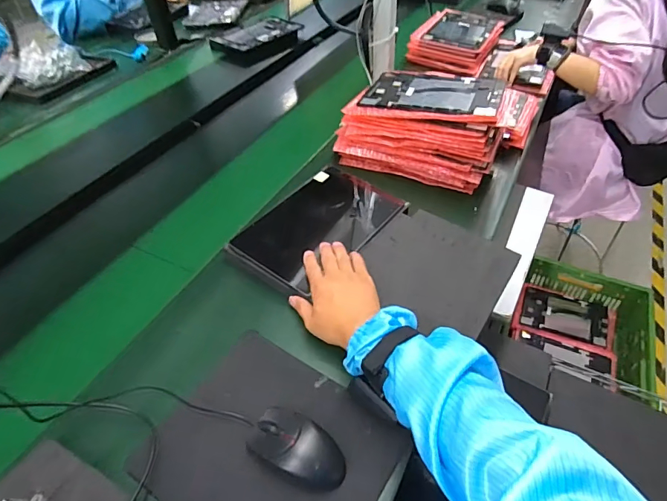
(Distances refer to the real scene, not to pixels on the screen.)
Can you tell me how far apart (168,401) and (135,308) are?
0.656 feet

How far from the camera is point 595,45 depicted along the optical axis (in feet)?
3.074

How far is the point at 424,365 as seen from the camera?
419 millimetres

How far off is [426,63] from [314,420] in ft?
3.158

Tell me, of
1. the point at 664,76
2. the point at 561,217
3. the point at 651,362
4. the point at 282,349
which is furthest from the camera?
the point at 561,217

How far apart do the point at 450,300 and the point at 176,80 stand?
103.5 centimetres

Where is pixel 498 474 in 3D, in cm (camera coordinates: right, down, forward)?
(12.7, 17.1, 32.8)

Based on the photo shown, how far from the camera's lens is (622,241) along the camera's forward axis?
5.909 ft

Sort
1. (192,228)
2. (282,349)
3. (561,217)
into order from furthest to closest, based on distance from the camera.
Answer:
(561,217)
(192,228)
(282,349)

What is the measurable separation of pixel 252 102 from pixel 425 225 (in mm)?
672

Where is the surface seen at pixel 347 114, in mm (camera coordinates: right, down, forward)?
(28, -255, 798)

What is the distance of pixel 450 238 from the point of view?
2.222 feet

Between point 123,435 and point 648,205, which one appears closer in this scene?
point 123,435

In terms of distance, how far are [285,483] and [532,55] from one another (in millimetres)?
1037

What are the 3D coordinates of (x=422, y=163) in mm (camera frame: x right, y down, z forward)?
(164, -159, 772)

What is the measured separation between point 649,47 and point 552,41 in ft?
0.665

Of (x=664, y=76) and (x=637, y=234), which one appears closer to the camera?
(x=664, y=76)

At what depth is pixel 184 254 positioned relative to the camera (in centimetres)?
72.9

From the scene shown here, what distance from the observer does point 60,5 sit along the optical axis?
4.244ft

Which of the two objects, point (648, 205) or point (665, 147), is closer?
point (665, 147)

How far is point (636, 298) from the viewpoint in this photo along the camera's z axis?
1.203 meters

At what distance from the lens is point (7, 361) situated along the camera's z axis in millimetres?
599

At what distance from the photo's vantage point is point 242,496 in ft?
1.519
